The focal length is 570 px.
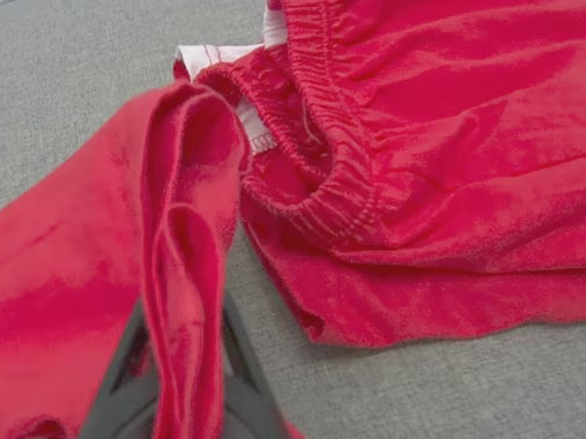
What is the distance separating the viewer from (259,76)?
214 mm

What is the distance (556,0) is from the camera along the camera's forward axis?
24.6cm

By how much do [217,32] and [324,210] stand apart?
15.7 cm

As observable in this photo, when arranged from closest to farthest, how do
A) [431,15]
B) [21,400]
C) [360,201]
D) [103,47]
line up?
1. [21,400]
2. [360,201]
3. [431,15]
4. [103,47]

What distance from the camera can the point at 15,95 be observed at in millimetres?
266

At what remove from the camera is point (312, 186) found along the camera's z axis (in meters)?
0.189

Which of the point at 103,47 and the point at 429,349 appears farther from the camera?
the point at 103,47

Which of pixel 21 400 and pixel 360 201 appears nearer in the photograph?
pixel 21 400

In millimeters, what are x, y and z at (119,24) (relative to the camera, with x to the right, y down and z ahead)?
(-94, -107, 299)

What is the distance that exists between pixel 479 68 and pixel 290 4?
0.070 meters

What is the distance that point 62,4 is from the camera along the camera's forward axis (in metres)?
0.327

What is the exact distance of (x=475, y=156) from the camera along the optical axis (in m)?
0.188

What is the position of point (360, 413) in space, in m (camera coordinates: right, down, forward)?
(0.018, 0.057, 0.175)

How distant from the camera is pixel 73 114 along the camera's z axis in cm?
25.1

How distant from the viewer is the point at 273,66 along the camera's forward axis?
221mm

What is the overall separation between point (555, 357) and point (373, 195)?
0.235 ft

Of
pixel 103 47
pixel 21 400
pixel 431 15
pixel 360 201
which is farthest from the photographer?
pixel 103 47

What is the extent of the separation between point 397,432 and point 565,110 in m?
0.111

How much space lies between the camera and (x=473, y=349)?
18.4 cm

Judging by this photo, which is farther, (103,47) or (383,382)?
(103,47)

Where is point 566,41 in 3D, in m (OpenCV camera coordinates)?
(0.099, -0.066, 0.231)

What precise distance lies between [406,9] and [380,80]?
38mm

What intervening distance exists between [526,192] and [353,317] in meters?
0.060
